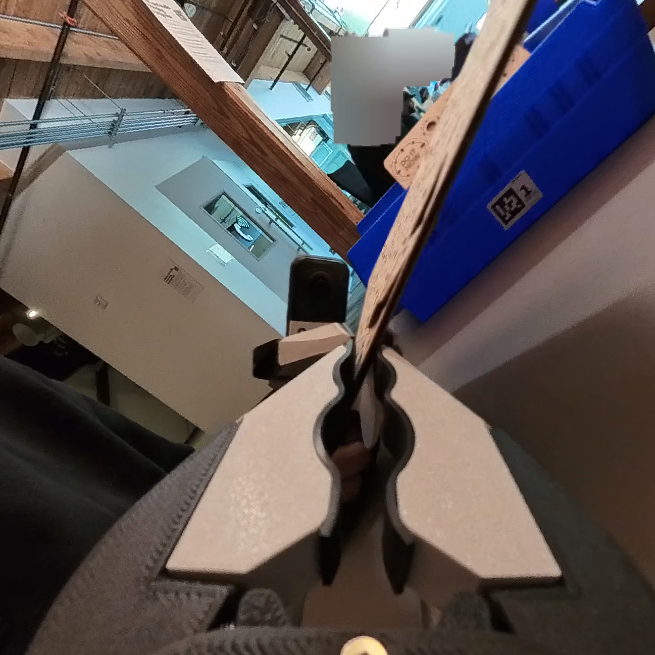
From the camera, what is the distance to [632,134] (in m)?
0.335

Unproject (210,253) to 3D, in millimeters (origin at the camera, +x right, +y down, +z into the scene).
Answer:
(-1173, -714, 4560)

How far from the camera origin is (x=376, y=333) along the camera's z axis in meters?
0.132

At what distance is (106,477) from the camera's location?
12.73 inches

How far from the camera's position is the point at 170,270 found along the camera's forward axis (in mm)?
4436

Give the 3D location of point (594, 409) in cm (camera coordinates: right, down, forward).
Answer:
(11.6, 3.6, 16.2)

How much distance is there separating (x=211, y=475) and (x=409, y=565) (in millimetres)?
42

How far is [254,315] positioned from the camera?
444.1cm

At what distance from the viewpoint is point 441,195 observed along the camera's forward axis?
0.115m

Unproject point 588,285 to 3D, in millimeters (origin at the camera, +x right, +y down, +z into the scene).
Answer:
(156, -23, 232)

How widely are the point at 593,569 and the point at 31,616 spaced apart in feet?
0.911

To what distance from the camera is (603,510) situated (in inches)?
4.98

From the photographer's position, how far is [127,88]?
5.275 meters

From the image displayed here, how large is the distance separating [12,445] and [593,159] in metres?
0.496

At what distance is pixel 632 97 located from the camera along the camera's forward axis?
323 millimetres
